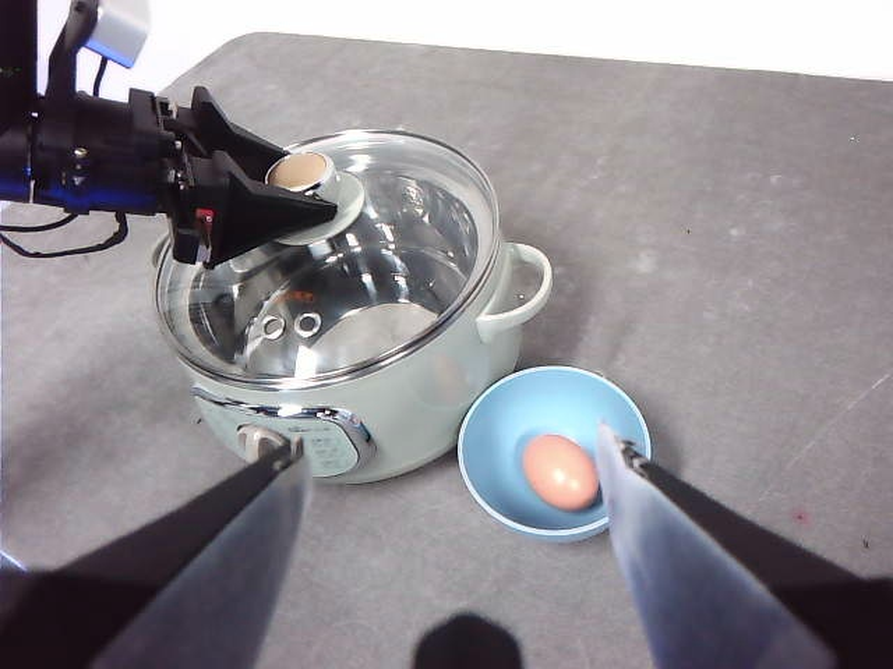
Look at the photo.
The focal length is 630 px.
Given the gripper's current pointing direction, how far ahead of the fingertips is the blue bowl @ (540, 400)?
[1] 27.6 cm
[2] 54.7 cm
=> [1]
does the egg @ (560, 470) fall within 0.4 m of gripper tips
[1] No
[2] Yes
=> [2]
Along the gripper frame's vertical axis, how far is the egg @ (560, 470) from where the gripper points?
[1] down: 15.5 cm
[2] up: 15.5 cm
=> [1]
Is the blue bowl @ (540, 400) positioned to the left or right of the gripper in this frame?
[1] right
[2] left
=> [1]
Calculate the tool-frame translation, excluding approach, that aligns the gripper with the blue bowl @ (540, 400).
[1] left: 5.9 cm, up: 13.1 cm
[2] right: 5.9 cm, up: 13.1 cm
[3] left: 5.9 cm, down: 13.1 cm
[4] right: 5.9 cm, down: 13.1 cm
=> [4]
